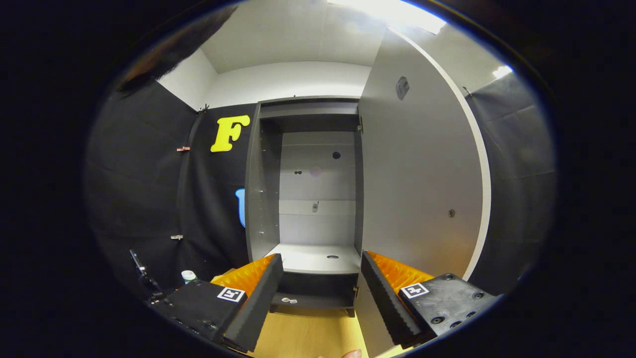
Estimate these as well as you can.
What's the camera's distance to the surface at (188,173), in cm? It's 73.7 centimetres away.
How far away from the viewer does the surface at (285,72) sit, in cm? The surface at (285,72) sits about 103.5 centimetres away.
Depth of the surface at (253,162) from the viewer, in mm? Maybe 457 millimetres.
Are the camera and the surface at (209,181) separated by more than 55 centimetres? Yep.
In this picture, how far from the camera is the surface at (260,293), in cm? 7.5 centimetres from the camera.
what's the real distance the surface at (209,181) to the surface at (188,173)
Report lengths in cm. Roughly 17.4 centimetres in a straight line.
